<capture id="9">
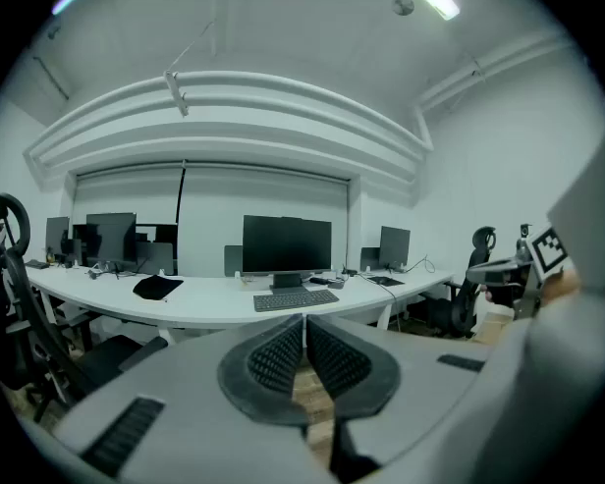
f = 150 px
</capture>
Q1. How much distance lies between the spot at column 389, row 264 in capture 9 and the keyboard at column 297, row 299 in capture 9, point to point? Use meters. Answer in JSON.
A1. {"value_m": 1.22}

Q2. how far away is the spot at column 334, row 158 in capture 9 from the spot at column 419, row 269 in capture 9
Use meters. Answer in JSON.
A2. {"value_m": 1.63}

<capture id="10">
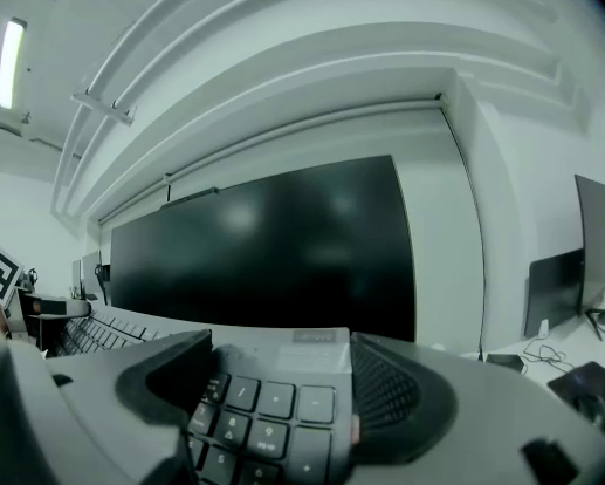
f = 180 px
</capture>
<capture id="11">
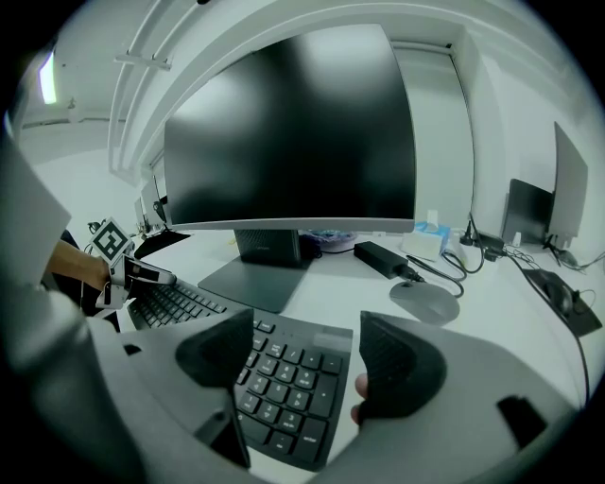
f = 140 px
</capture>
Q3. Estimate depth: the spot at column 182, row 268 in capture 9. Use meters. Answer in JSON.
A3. {"value_m": 1.17}

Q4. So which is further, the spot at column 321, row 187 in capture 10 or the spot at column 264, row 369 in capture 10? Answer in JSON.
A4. {"value": "spot at column 321, row 187 in capture 10"}

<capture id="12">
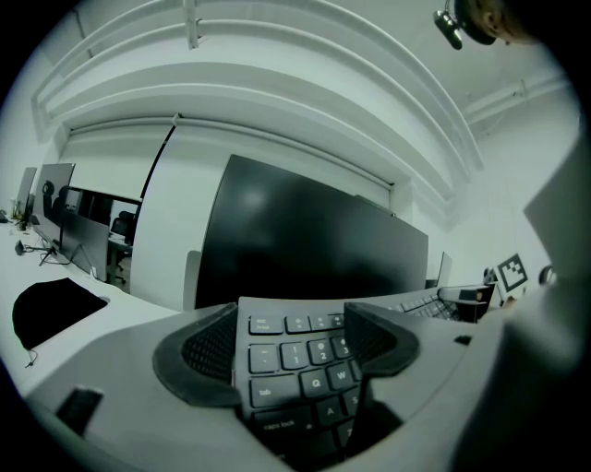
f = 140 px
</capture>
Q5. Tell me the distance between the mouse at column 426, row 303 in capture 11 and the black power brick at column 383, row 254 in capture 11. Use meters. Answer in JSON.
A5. {"value_m": 0.14}

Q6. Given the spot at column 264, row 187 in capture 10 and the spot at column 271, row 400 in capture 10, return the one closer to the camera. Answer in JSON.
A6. {"value": "spot at column 271, row 400 in capture 10"}

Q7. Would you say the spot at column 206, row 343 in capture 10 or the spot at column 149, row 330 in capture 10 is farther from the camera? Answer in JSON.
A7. {"value": "spot at column 149, row 330 in capture 10"}

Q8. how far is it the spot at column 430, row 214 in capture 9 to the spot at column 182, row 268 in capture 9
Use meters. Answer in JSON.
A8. {"value_m": 2.89}

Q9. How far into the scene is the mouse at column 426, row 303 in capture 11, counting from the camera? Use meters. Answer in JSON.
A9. {"value_m": 0.16}

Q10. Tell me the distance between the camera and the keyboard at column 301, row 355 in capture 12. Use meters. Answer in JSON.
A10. {"value_m": 0.07}

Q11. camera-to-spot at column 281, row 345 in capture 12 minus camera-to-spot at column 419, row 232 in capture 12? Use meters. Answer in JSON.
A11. {"value_m": -0.25}

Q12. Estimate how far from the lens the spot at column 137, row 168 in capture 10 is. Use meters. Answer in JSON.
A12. {"value_m": 0.93}

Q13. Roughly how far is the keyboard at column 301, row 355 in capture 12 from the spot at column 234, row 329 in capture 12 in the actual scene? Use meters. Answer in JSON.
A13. {"value_m": 0.04}

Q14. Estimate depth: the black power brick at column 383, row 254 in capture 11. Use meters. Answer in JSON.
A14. {"value_m": 0.29}

